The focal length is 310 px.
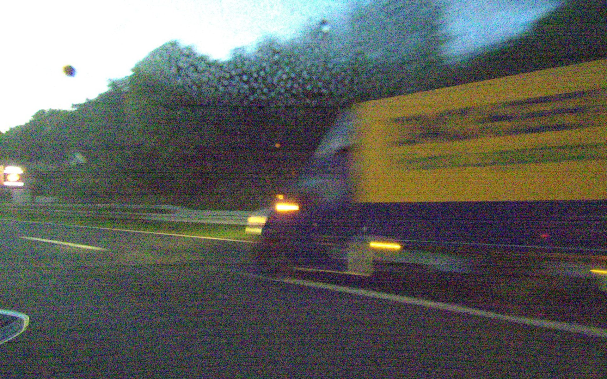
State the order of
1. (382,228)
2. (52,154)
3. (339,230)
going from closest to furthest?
(382,228), (339,230), (52,154)

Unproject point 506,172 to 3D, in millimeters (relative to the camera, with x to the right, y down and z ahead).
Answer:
(2574, -274, 3938)

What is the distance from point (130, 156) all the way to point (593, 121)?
28.1m

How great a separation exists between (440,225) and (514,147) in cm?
131

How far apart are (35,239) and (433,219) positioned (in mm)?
13903

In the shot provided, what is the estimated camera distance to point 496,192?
401 cm

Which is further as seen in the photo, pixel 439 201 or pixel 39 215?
pixel 39 215

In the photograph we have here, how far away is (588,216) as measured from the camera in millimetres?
3526

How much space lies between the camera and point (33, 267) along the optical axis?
678 cm

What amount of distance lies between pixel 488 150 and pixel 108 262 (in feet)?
26.3

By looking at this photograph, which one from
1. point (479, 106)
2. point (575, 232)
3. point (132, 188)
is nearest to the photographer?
point (575, 232)

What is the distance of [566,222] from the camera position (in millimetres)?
3629

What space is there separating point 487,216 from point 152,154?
2802cm

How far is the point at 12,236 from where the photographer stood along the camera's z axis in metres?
12.5

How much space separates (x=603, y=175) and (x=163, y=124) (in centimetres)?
2064

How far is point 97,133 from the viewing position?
33363 mm

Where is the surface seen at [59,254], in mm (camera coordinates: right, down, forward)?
(-6694, 1553, 8520)

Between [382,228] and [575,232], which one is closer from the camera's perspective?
[575,232]

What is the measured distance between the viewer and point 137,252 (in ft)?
28.2

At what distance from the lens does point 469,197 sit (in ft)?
13.6

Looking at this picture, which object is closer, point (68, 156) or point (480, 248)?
point (480, 248)

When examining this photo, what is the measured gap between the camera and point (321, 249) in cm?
527

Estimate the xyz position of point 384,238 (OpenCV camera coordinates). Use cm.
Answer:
(122, 63, 471)
